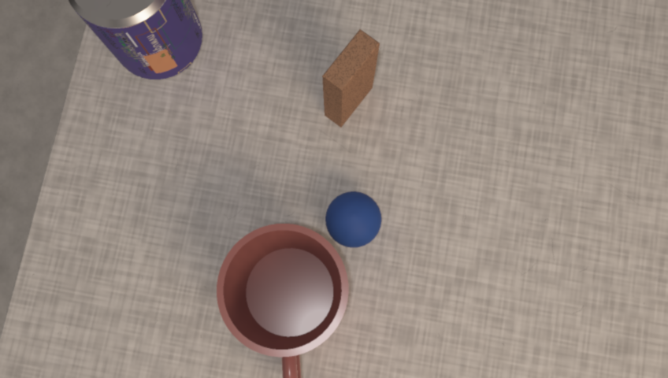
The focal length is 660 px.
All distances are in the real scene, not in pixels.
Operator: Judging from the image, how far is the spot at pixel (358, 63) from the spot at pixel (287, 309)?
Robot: About 19.5 centimeters
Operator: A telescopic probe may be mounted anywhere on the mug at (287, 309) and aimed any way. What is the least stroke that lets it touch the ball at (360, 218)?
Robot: About 1.0 centimeters
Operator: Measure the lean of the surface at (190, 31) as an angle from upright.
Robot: About 0 deg
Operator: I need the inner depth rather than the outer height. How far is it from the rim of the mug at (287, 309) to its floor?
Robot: About 7.0 centimeters
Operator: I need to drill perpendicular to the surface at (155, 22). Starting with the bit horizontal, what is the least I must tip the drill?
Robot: About 0 deg
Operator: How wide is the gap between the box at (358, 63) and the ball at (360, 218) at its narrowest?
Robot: About 5.7 centimeters
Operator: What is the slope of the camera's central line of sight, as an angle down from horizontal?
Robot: About 80 deg
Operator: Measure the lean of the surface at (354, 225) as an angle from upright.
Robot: About 70 deg
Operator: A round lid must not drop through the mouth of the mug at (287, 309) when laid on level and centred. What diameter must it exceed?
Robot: About 7.9 centimeters
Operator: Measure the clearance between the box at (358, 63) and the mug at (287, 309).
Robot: About 9.4 centimeters
